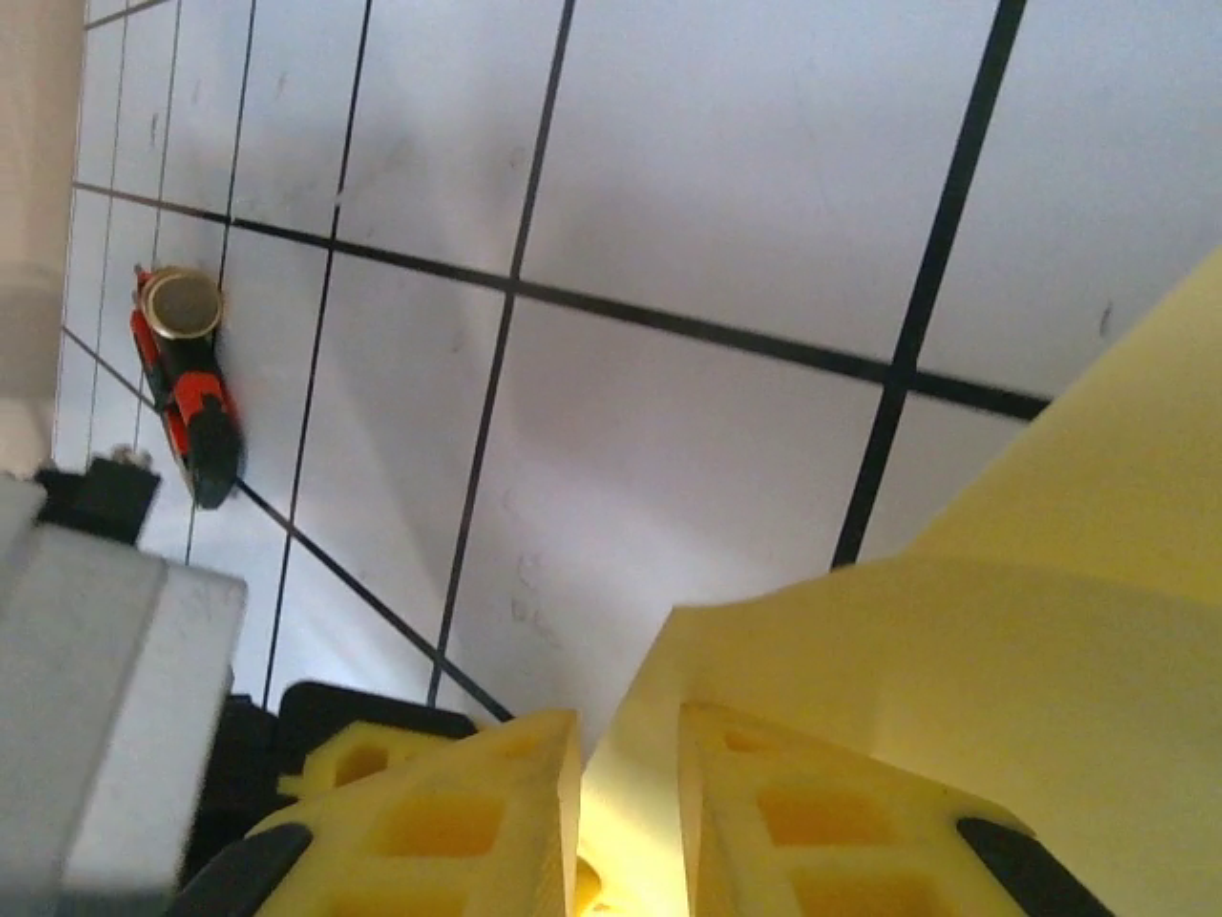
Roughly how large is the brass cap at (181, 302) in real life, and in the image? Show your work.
Real size ≈ 2.8 cm
Edges: (181, 268), (181, 339)
Size in pixels = 339 - 268 = 71 px
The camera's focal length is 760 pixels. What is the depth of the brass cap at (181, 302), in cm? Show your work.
Depth = focal length · real size / size in pixels = 760 · 2.8 / 71 = 30.0 cm
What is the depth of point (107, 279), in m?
0.455
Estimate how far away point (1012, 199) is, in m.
0.105
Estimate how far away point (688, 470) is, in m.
0.145
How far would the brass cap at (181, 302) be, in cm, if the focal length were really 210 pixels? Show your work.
Depth = focal length · real size / size in pixels = 210 · 2.8 / 71 = 8.3 cm
